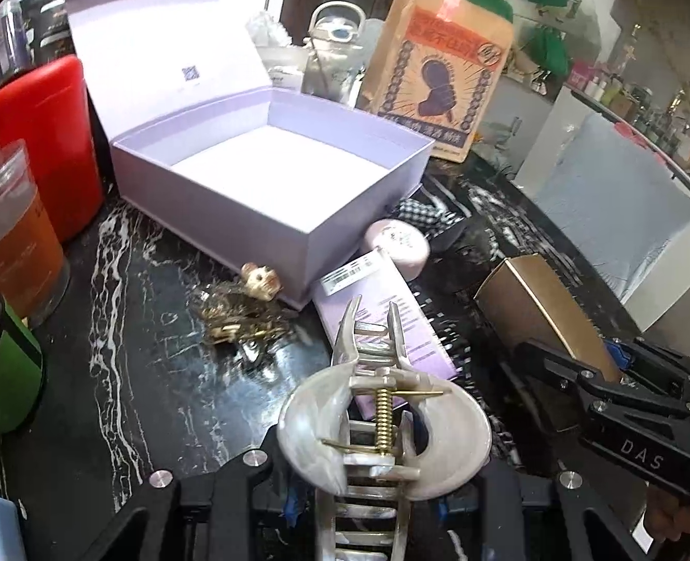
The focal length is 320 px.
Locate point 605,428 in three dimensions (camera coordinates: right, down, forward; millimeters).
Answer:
(101, 54, 82)

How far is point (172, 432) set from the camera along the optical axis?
0.429 ft

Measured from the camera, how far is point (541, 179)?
148.4 centimetres

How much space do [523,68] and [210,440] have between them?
277.4 centimetres

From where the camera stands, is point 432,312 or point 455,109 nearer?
point 432,312

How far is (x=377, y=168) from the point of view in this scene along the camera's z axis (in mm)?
343

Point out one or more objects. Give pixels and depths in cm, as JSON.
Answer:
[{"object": "lavender gift box", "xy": [281, 182], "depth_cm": 28.9}]

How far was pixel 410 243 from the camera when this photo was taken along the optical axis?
0.749 feet

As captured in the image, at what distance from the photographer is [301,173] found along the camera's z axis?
30.7cm

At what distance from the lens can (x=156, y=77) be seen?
0.231 meters

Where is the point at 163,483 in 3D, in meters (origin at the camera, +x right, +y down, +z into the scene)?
(-0.048, 0.050, 0.059)

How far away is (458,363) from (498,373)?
0.165 feet

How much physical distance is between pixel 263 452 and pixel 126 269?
189 mm

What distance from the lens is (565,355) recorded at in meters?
0.131

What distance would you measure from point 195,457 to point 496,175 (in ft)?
1.667

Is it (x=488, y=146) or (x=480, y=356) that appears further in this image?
(x=488, y=146)

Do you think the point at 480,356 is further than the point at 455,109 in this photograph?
No

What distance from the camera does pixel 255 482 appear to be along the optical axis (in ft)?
0.220
